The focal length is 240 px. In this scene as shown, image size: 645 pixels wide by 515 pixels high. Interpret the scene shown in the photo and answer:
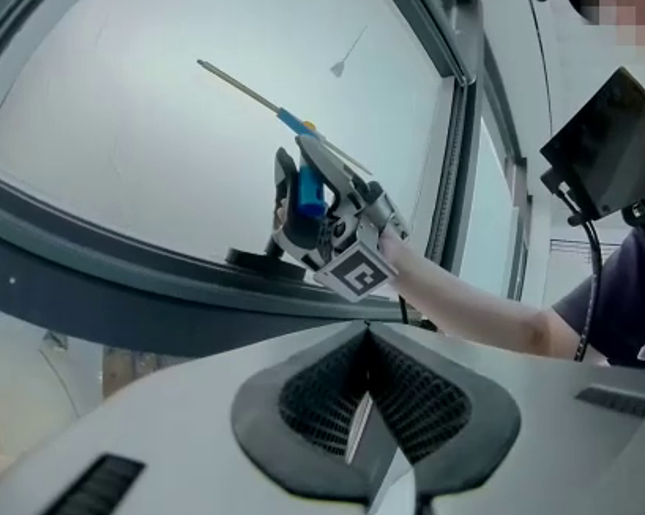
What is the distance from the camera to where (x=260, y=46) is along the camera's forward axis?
0.28m

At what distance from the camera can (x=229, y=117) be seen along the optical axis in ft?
0.93

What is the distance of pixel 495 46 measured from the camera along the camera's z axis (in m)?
0.83

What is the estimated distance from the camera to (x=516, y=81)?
3.262 feet

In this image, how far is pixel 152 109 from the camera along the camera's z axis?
0.732 ft

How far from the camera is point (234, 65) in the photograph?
0.26 m

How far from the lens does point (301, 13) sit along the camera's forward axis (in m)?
0.29

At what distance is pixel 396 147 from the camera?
0.52m

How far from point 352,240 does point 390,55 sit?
0.55 m

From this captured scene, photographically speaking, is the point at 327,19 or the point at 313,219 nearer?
the point at 313,219

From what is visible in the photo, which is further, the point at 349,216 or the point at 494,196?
the point at 494,196

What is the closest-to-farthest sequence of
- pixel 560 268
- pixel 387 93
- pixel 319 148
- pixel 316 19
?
pixel 319 148
pixel 316 19
pixel 387 93
pixel 560 268

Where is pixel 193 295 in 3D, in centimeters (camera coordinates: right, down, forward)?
(-13.4, 4.2, 24.4)

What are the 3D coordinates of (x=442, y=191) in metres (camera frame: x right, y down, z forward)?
(0.320, -0.172, 0.567)

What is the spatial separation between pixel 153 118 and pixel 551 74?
2060 mm

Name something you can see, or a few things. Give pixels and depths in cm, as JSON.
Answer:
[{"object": "squeegee", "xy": [305, 172], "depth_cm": 24.9}]

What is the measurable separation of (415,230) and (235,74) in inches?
20.90

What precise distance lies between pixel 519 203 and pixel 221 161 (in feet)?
8.10
